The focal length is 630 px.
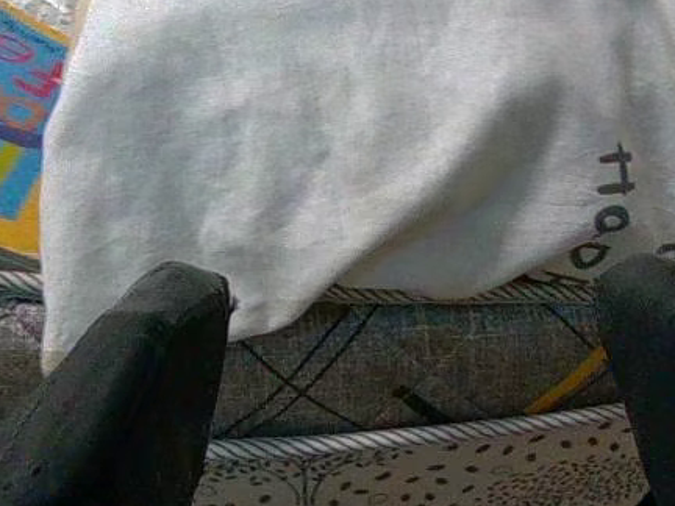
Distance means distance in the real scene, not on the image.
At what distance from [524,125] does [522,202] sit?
2.7 centimetres

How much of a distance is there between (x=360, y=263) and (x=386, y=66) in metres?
0.068

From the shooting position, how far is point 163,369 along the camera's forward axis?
72 mm

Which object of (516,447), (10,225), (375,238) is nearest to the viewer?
(375,238)

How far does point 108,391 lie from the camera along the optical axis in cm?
6.5

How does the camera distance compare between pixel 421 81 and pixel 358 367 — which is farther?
pixel 358 367

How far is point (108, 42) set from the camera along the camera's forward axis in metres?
0.220

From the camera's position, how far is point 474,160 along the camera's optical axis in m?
0.213

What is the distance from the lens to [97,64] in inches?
8.65

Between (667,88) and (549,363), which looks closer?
(667,88)

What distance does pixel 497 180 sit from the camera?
0.715ft

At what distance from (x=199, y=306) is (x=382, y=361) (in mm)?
194

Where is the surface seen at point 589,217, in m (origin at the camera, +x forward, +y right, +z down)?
(0.228, 0.093, -0.013)

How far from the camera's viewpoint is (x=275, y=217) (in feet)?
0.727

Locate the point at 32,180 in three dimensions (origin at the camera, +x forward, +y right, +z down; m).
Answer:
(0.285, -0.133, -0.032)

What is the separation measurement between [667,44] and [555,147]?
0.189 feet

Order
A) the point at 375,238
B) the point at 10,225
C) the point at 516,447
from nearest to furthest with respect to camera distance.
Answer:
the point at 375,238
the point at 10,225
the point at 516,447

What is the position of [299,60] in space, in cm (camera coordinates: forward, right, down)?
(21.7, -1.3, -6.6)

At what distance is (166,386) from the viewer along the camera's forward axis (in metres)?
0.074

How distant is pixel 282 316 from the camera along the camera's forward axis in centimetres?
23.3

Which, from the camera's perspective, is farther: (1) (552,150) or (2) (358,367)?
(2) (358,367)

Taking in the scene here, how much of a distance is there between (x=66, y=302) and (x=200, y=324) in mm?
148

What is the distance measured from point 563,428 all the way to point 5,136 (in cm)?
29.5
